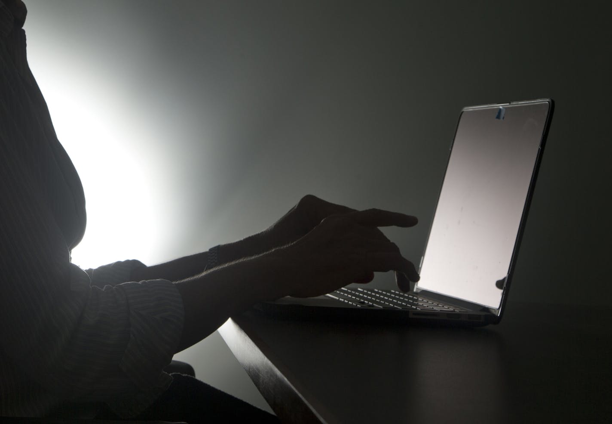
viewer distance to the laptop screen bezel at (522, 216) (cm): 93.2
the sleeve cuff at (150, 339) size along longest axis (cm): 12.0
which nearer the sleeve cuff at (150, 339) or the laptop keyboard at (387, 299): sleeve cuff
